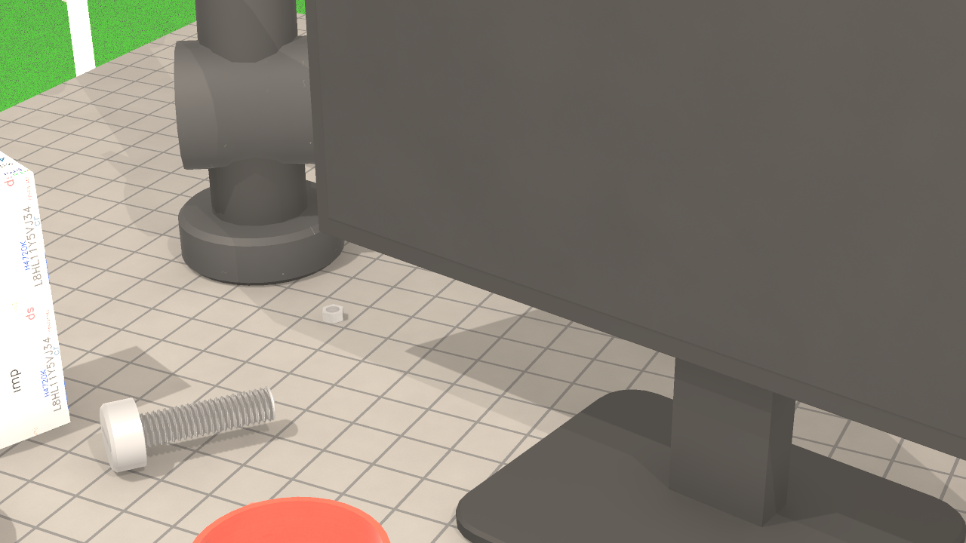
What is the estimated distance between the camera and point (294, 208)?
3.503 ft

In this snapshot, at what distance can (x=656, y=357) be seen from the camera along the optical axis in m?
0.965

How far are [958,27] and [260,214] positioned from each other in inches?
21.77

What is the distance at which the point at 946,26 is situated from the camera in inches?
24.52

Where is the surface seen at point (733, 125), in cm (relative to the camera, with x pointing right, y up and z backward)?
(11.1, 6.5, -70.3)

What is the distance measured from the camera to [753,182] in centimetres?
70.7

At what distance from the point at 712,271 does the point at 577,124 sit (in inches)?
3.77

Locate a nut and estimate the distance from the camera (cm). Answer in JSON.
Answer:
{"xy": [333, 314], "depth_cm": 100.5}

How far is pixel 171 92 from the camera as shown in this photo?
139.6 centimetres

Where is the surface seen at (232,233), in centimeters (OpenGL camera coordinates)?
(-16.7, 2.5, -104.9)

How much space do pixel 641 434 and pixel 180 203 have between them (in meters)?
0.463

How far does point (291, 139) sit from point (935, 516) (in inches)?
18.49

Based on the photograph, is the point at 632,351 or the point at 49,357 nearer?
the point at 49,357

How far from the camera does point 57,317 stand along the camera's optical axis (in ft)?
3.343

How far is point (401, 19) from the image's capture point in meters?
0.807

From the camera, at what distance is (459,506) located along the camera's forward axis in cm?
80.9

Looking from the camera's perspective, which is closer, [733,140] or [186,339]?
[733,140]

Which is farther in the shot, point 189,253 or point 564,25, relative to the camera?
point 189,253
